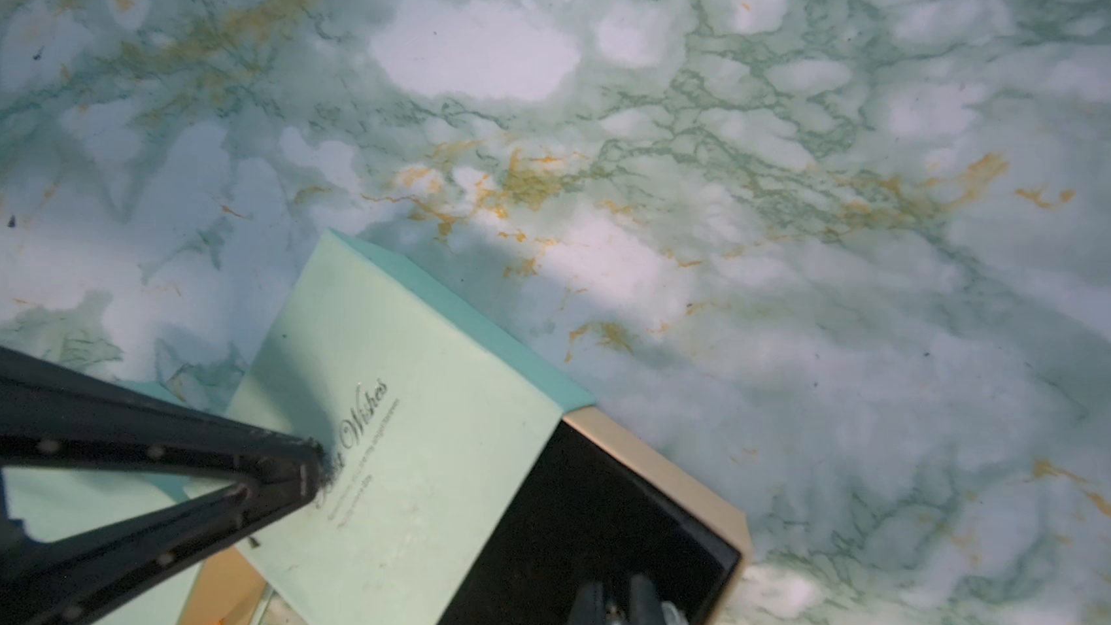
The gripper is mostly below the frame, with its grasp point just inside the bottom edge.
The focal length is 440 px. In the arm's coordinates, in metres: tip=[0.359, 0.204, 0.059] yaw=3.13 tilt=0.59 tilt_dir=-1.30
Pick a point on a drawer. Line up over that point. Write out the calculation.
Drawer: pixel (558, 551)
Spot straight below the gripper: (627, 542)
Offset right in the picture: about -0.014 m
Offset up in the picture: about 0.006 m (measured parallel to the ground, though from here the point appears below the landing spot)
Picture right, in the arm's axes = (cos(yaw), sin(yaw)) = (cos(3.13), sin(3.13)) = (-1.000, 0.012)
Picture up, in the arm's axes = (-sin(yaw), cos(yaw)) = (-0.012, -1.000)
Move = offset right * picture right + offset up * picture up = -0.014 * (-1.000, 0.012) + 0.006 * (-0.012, -1.000) = (0.014, -0.006) m
Target = tip + move = (0.359, 0.204) + (0.014, -0.006) = (0.373, 0.198) m
Length of the move = sqrt(0.014^2 + (-0.006)^2) = 0.015 m
Already lined up (within 0.02 m)? 0.015 < 0.02, so yes
